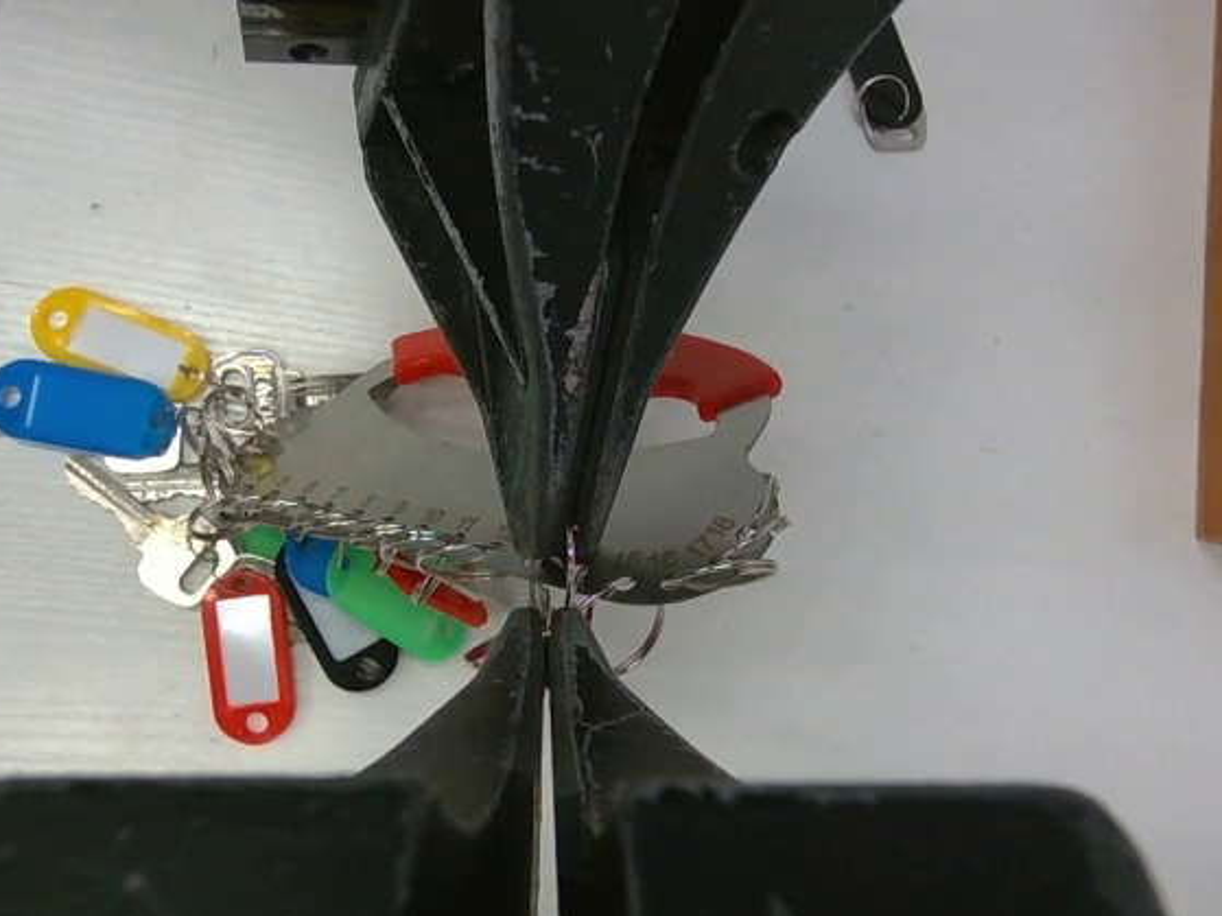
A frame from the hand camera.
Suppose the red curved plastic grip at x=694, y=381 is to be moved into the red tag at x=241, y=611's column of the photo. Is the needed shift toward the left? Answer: yes
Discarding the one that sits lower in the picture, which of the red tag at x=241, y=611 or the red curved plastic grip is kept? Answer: the red curved plastic grip
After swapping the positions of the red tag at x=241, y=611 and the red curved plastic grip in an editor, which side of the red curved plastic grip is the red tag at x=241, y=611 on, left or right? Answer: right
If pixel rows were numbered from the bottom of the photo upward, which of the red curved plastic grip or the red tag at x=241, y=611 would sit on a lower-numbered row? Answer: the red tag
